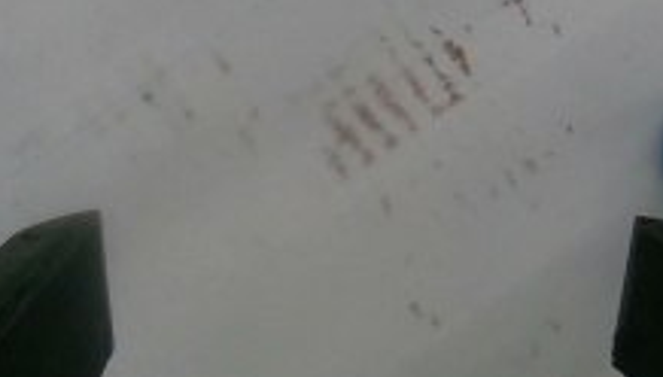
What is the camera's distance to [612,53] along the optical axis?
0.284 m

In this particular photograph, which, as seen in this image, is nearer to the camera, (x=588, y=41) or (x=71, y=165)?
(x=71, y=165)

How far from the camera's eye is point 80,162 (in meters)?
0.252

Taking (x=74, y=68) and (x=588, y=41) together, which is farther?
(x=588, y=41)

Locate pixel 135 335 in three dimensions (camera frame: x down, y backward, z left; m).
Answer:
(0.058, -0.256, 0.078)

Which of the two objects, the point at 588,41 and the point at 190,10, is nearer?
the point at 190,10

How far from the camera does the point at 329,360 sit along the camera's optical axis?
0.268 meters

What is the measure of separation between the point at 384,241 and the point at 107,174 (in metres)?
0.113

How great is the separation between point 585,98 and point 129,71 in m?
0.187

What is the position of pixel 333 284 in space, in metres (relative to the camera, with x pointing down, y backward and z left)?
(0.039, -0.268, 0.000)

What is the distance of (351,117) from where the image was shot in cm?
26.8

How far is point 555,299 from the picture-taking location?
28.2cm

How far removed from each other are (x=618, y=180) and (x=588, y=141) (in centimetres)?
2.2

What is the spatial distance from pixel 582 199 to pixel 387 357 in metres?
0.105

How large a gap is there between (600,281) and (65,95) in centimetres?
23.2

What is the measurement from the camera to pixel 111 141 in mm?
254

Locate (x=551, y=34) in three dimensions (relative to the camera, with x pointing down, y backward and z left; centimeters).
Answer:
(-6.4, -28.0, -9.1)

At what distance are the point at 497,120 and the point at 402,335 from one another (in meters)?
0.097

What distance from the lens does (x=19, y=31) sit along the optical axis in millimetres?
248

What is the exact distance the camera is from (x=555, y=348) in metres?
0.283

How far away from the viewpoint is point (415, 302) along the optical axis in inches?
10.75
